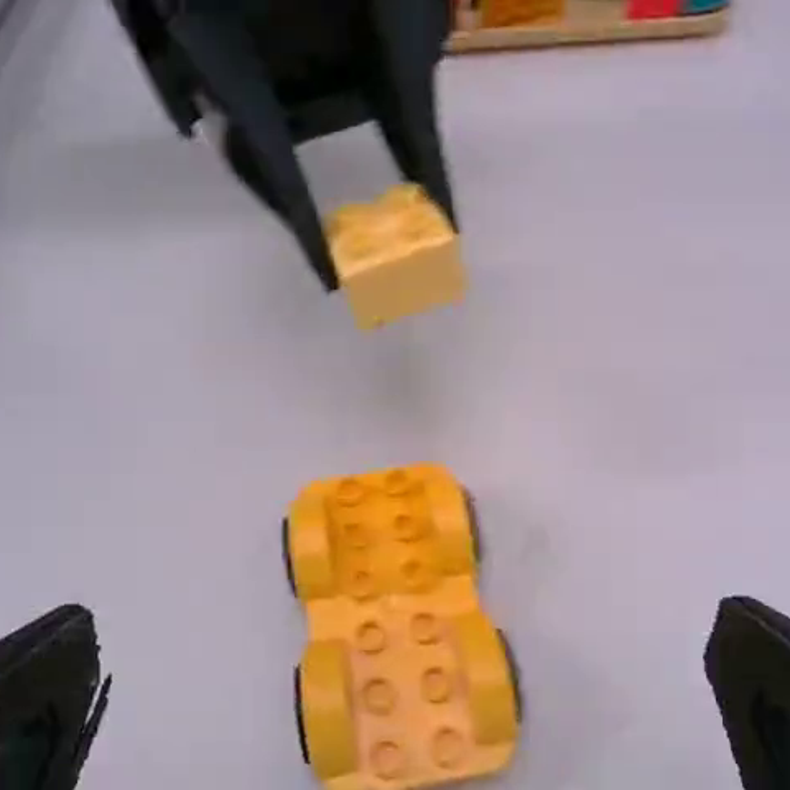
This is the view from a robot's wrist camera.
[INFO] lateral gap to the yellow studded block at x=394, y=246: 3 mm to the left.
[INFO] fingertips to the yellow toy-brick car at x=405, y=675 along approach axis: 57 mm.
